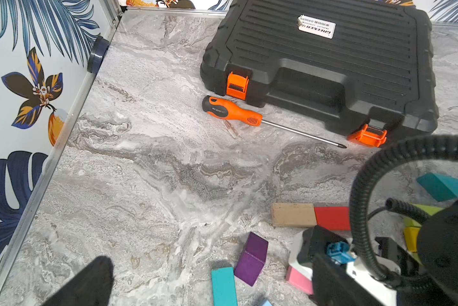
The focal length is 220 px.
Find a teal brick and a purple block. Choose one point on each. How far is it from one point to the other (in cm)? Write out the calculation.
Teal brick: at (222, 276), depth ≈ 28.2 cm
Purple block: at (252, 260), depth ≈ 27.9 cm
Gap in the image plane ≈ 4.4 cm
Depth gap = 28.2 - 27.9 = 0.3 cm
Distance = √(gap in the image plane² + depth gap²) = √(4.4² + 0.3²) = 4.4 cm
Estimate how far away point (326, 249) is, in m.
0.203
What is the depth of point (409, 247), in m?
0.298
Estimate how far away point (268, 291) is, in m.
0.287
